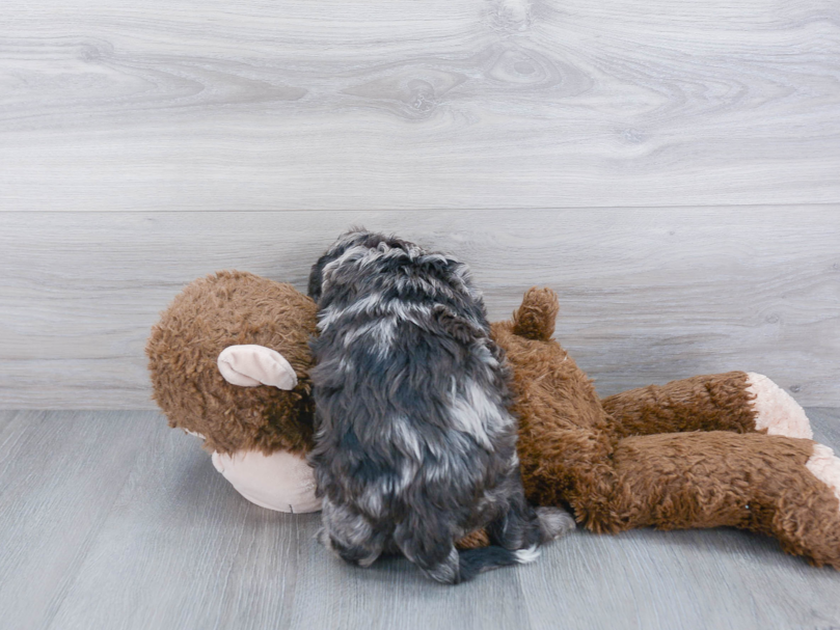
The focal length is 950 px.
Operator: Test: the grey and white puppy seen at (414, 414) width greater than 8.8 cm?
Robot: yes
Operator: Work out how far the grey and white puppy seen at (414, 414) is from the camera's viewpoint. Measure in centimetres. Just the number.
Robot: 67
